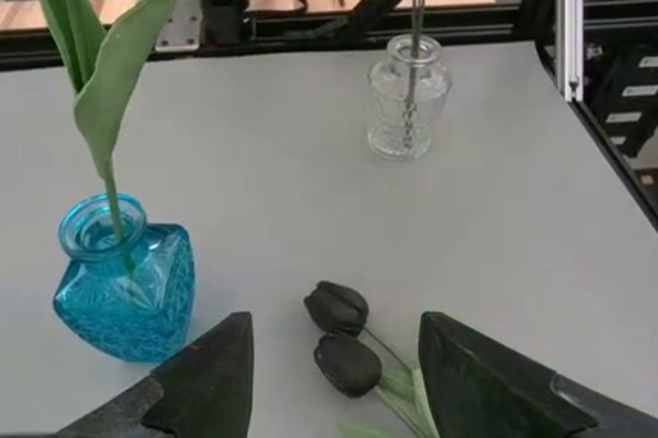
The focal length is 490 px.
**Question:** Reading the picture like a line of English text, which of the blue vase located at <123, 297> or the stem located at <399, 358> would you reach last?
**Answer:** The stem.

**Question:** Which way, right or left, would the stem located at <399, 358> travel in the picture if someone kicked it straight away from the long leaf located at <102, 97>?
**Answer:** Right.

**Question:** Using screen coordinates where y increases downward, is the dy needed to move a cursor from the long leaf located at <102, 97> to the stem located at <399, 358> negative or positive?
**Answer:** Positive.

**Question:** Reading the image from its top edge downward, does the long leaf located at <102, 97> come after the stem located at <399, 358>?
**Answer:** No.

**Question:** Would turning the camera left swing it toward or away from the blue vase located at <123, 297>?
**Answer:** Toward.

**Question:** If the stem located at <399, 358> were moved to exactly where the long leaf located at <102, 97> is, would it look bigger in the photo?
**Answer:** Yes.

